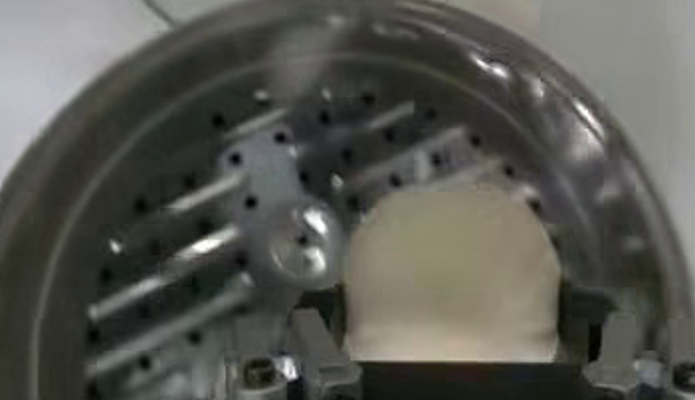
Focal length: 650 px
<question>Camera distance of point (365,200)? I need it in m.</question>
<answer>That's 0.335 m.</answer>
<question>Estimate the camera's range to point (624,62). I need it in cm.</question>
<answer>It's about 51.0 cm away.</answer>
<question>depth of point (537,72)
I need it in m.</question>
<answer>Estimated at 0.280 m.</answer>
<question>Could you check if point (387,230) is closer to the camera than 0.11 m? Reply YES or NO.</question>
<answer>NO</answer>
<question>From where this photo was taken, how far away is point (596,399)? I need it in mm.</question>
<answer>148 mm from the camera.</answer>
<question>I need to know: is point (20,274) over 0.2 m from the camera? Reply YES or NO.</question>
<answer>YES</answer>
